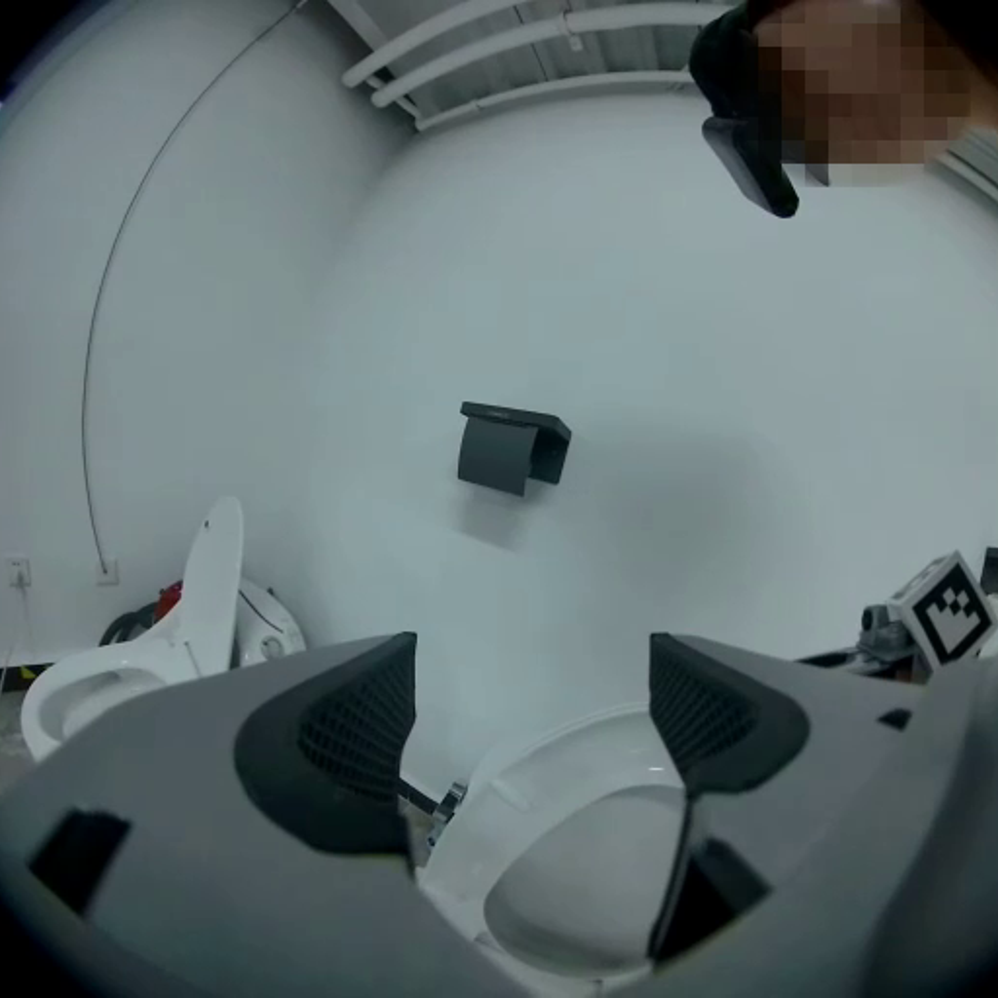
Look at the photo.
1. Can the hand, opened 12 cm, get around the black holder located at <513, 449>? Reply YES or NO.
NO
